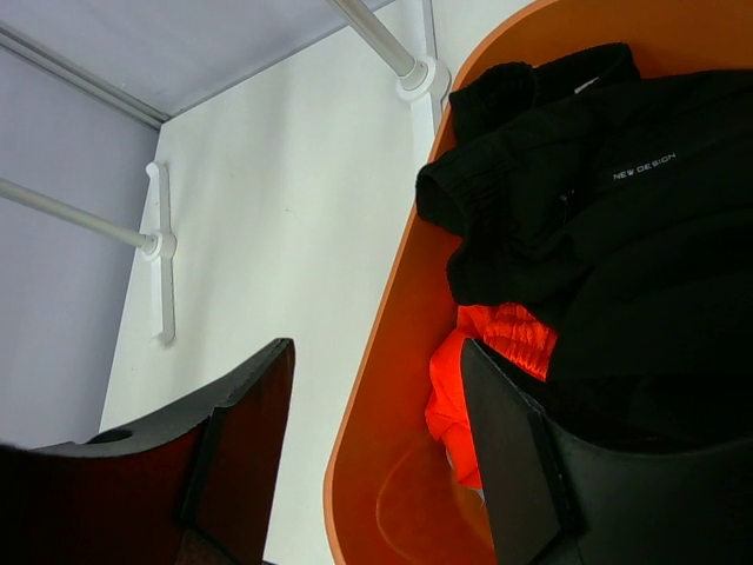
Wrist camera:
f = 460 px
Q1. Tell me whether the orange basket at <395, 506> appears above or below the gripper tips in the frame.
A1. below

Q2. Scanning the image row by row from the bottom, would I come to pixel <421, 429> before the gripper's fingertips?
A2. yes

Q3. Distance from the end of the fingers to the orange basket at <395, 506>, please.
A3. ~0.21 meters

